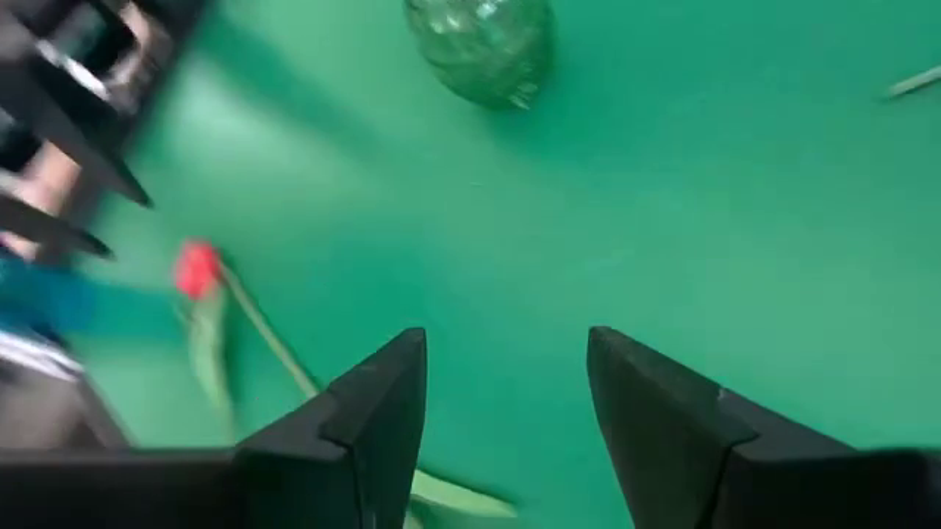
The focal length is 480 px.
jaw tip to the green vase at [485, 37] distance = 184 millimeters
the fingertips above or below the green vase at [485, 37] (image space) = below
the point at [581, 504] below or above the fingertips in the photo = below
